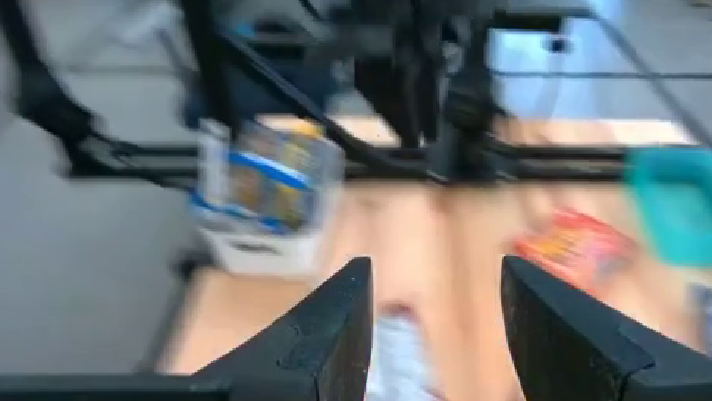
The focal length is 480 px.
> what depth is the surface at (297, 271) at
0.60 metres.
> what is distance of the surface at (24, 342) to the camera
1.51 metres.
> Give the depth of the surface at (604, 72) relative to the camera.
2.72 metres.
